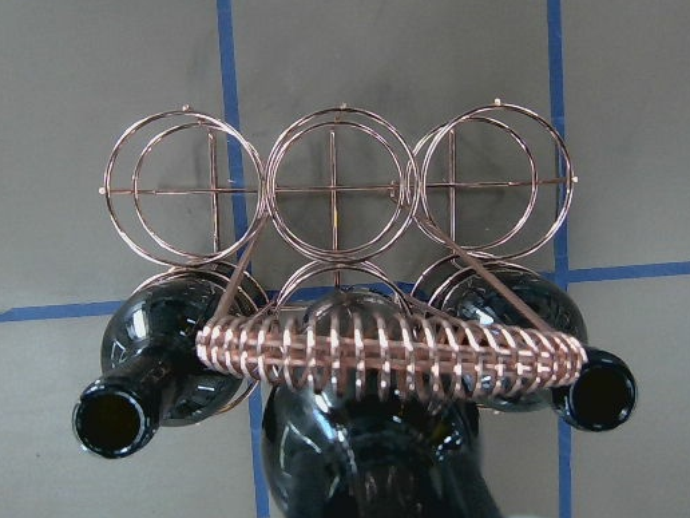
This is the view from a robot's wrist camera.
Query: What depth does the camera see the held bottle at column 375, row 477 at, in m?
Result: ~0.146 m
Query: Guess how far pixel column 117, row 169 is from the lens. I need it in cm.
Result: ~44.9 cm
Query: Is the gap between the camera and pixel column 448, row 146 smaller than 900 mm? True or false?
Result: true
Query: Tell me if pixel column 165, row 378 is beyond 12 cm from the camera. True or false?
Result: true
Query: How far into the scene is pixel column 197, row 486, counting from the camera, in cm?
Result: ~47.9 cm
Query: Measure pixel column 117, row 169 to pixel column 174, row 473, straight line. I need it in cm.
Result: ~23.5 cm
